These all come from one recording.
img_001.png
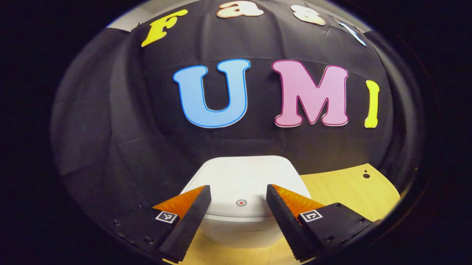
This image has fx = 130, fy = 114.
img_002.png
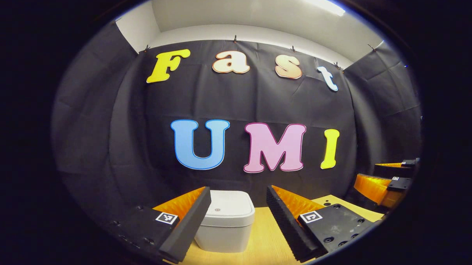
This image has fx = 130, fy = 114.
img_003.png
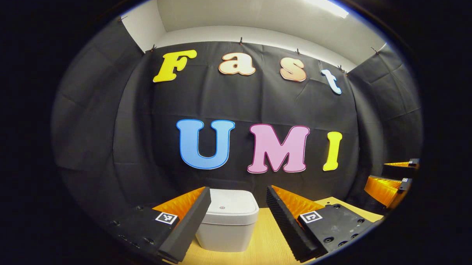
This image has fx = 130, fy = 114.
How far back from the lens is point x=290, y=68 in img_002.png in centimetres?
In camera coordinates, point x=290, y=68 in img_002.png has a depth of 69.3 centimetres.

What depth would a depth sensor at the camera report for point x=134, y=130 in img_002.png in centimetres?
Point x=134, y=130 in img_002.png is at a depth of 63.0 centimetres.

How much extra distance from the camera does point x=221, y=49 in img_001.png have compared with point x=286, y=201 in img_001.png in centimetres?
Seen from the camera, point x=221, y=49 in img_001.png lies further off than point x=286, y=201 in img_001.png by about 30.2 centimetres.

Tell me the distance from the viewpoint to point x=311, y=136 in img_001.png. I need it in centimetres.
Point x=311, y=136 in img_001.png appears at a camera distance of 47.9 centimetres.

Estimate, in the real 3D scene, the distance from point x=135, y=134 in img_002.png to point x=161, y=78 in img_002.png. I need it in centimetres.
The Euclidean distance from point x=135, y=134 in img_002.png to point x=161, y=78 in img_002.png measures 46.2 centimetres.

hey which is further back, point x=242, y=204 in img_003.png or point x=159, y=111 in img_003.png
Depth comparison of point x=242, y=204 in img_003.png and point x=159, y=111 in img_003.png: the farther is point x=159, y=111 in img_003.png.

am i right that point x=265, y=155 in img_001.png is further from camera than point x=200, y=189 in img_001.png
Yes.

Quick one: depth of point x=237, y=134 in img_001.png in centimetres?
Point x=237, y=134 in img_001.png lies at roughly 53.2 centimetres from the camera.

